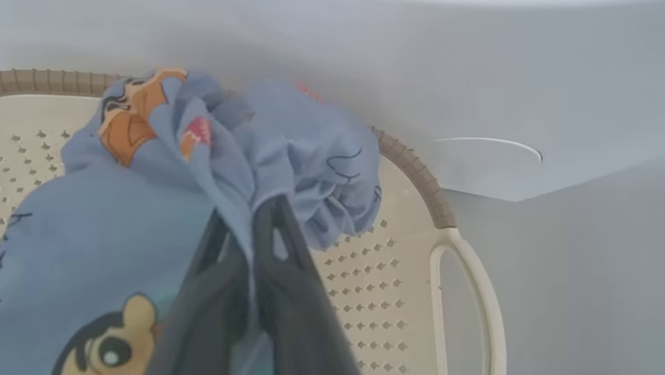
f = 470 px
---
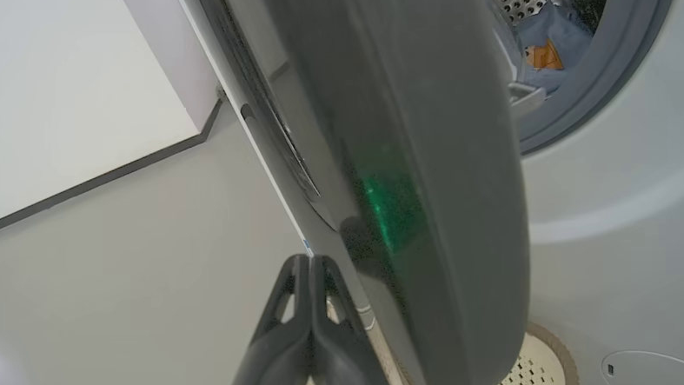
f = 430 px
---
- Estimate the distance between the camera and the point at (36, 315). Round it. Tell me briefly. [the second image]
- I'd estimate 99 cm.
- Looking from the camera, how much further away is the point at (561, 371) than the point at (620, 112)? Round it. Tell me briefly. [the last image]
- 10 cm behind.
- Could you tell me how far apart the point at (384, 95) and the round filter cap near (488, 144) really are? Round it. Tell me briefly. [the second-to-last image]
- About 11 cm.
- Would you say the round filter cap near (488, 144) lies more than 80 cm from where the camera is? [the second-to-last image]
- Nope
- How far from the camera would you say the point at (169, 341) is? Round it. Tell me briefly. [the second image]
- The camera is 76 cm from the point at (169, 341).
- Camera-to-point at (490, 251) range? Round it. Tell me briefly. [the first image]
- Roughly 44 cm from the viewpoint.
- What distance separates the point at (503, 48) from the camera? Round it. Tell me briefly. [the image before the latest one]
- It's about 22 cm away.
